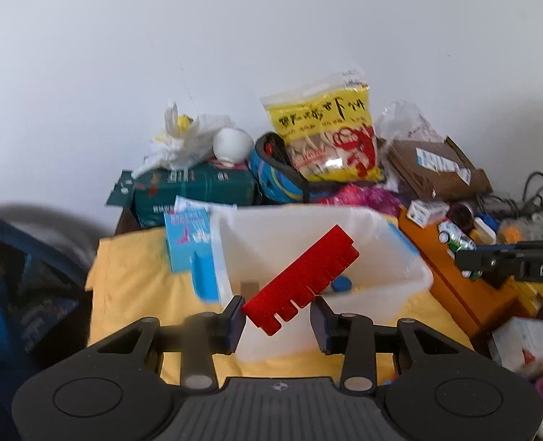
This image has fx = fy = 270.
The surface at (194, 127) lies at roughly 53.9 centimeters from the camera.
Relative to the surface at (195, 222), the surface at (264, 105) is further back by 20.0 centimeters.
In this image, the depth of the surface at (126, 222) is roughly 55.7 centimeters.
